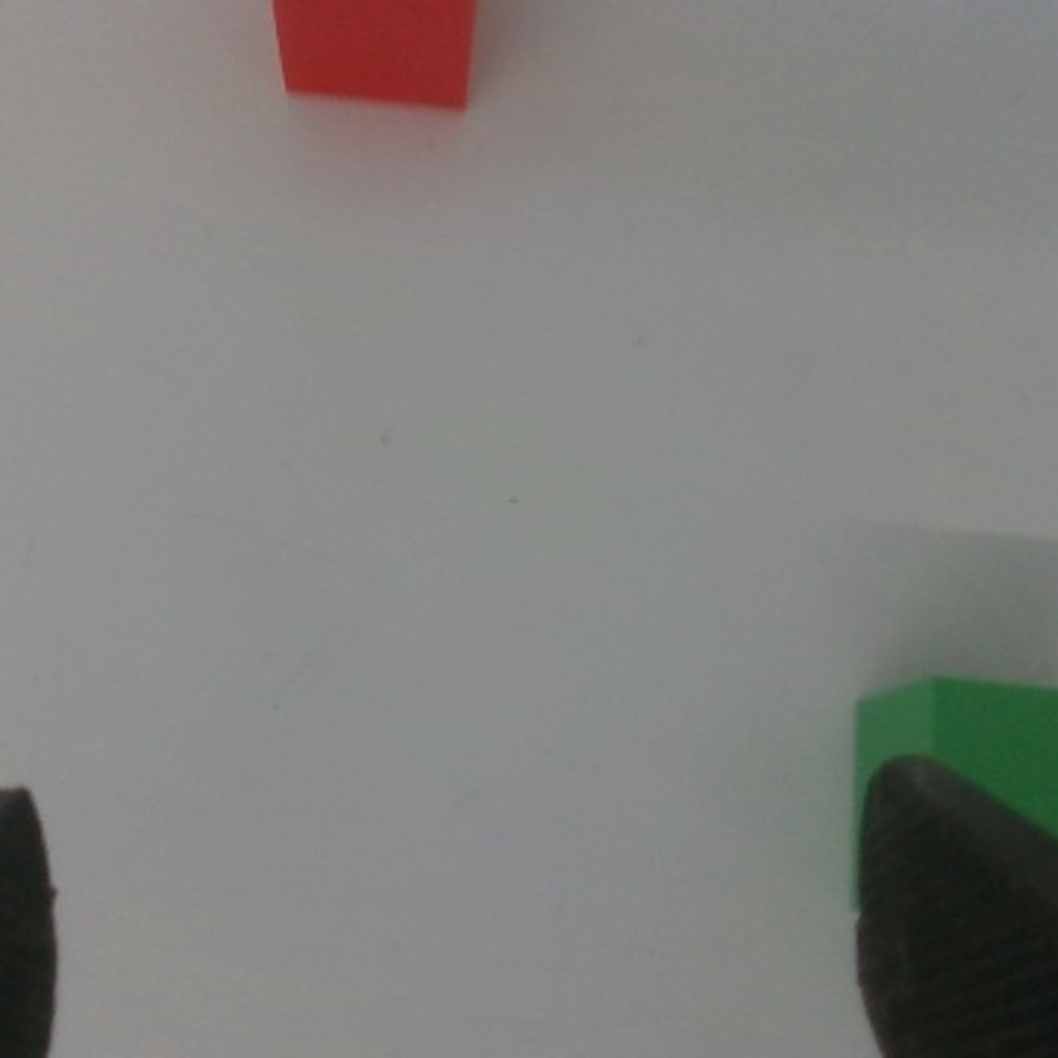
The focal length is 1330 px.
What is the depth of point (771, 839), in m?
0.317
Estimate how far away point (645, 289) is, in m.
0.353
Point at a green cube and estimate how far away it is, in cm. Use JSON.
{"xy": [1056, 747], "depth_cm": 27.3}
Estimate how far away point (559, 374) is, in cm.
34.7
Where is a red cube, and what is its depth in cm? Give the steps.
Location: (371, 48)
Edge pixels: (283, 54), (468, 54)
Apparent span = 468 - 283 = 185 px
Actual span ≈ 4.9 cm
Depth = focal length × actual span / apparent span = 1330 × 4.9 / 185 = 35.2 cm
